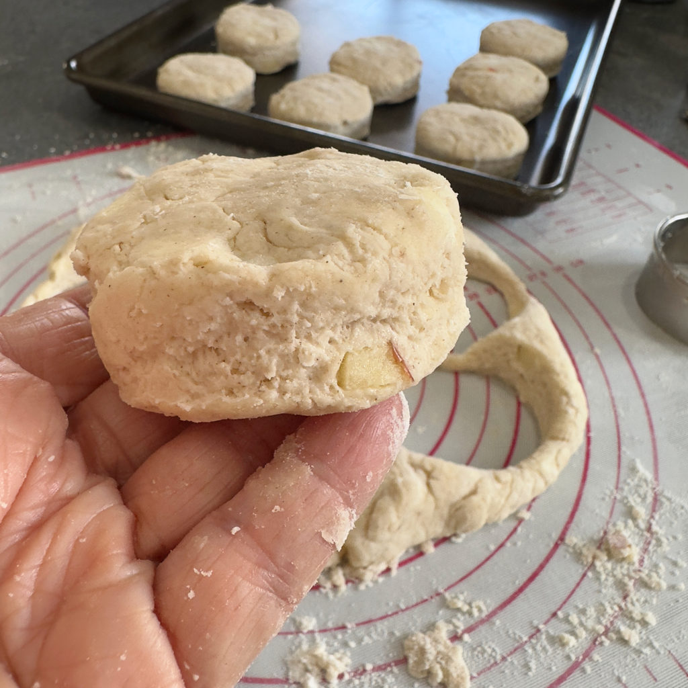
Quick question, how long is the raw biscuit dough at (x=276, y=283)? 62 millimeters
